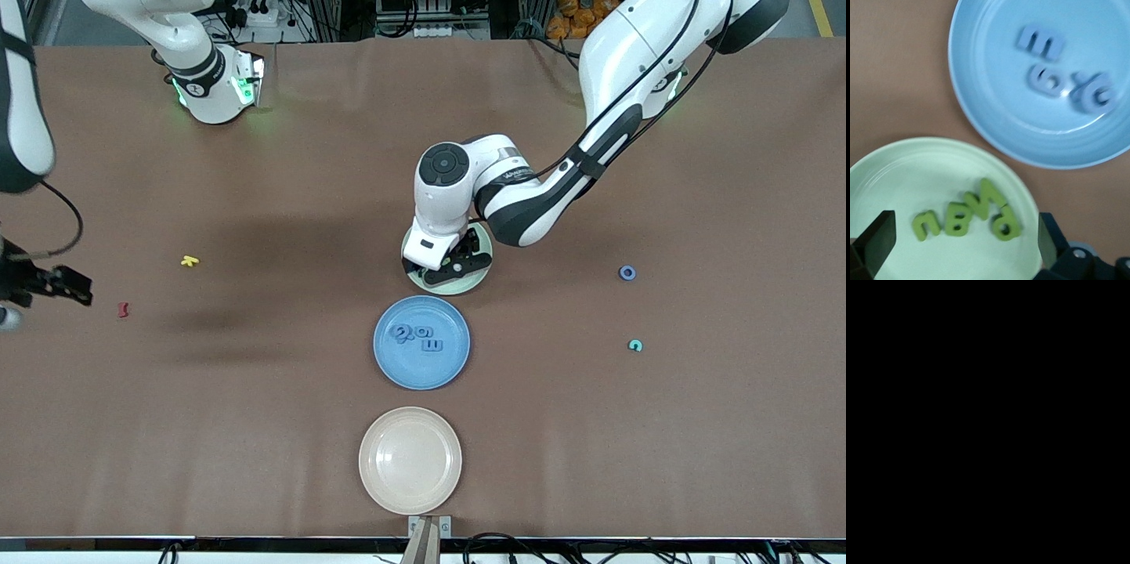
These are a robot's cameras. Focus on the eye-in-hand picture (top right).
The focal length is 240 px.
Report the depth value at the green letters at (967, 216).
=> 227 mm.
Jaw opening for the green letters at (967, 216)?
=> 22 mm.
